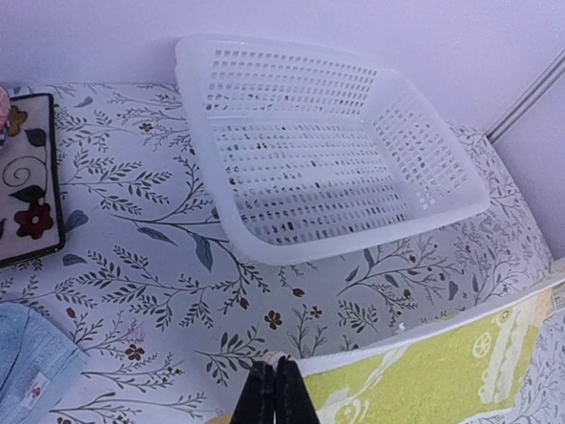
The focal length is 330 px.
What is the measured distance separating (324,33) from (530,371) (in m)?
0.605

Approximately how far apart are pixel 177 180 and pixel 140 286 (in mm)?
120

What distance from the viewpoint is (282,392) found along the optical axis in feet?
0.244

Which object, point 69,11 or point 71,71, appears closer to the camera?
point 69,11

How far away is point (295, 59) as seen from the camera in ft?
1.231

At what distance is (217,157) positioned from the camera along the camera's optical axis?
22.5 centimetres

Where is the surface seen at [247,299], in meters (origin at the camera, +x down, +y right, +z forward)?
(0.081, -0.032, 0.292)

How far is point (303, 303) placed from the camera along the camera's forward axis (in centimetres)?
31.0

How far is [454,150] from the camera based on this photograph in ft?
1.275

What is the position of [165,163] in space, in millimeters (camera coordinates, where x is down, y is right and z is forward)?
(-52, -126, 334)

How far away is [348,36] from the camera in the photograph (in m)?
0.410

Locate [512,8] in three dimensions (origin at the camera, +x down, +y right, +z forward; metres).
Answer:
(-0.356, 0.409, 0.396)

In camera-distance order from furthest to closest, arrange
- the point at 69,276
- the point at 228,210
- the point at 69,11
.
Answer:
the point at 69,11
the point at 69,276
the point at 228,210

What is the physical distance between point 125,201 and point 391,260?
309 millimetres

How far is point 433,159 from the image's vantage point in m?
0.414

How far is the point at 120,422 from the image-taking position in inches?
7.66

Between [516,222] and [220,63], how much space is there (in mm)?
644

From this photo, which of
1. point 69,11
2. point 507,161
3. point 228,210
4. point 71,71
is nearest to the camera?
point 228,210

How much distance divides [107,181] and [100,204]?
0.091ft

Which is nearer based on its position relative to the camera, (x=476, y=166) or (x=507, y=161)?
(x=476, y=166)

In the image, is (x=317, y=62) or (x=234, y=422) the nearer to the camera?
(x=234, y=422)

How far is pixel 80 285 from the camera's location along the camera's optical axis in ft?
0.781

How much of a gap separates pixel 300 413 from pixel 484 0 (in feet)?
1.948
